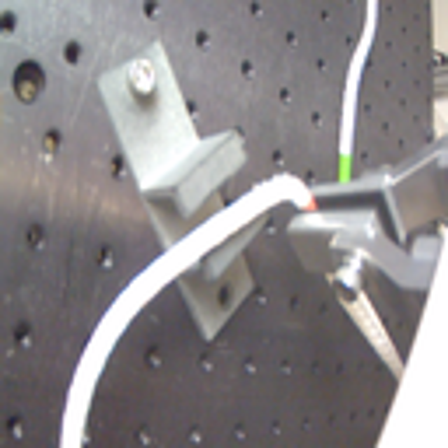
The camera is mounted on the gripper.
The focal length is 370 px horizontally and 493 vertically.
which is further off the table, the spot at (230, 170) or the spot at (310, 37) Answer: The spot at (230, 170)
